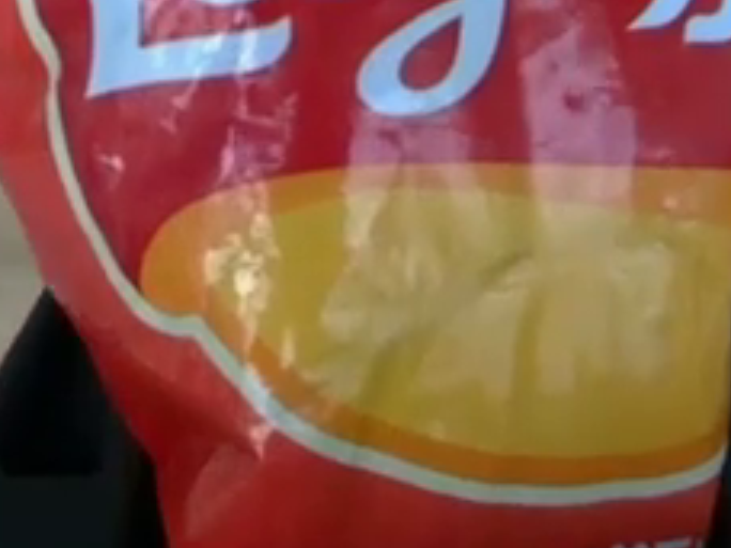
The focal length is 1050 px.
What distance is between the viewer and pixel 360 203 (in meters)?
0.066

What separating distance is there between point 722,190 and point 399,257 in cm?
2.4

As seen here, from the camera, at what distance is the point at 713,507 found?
0.080m

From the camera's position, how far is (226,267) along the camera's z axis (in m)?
0.068

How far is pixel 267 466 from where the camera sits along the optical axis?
2.80 inches

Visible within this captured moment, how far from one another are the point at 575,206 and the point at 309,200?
0.058ft

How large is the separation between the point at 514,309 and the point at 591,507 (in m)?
0.016

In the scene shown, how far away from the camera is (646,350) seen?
0.073 m

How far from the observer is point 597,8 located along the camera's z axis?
0.066 m

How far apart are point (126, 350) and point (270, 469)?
13 millimetres

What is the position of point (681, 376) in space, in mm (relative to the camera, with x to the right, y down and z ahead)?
(22, 7, 74)

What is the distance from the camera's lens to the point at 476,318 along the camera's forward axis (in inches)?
2.72

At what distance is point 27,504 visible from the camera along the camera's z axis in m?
0.076

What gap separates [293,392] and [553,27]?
0.029m

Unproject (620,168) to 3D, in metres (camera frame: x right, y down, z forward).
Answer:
(0.017, -0.007, 0.070)

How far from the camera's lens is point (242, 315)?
0.068 meters

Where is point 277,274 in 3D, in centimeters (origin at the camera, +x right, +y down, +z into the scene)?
(-0.6, 0.0, 6.7)

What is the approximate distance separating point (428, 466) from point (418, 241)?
1.5 centimetres
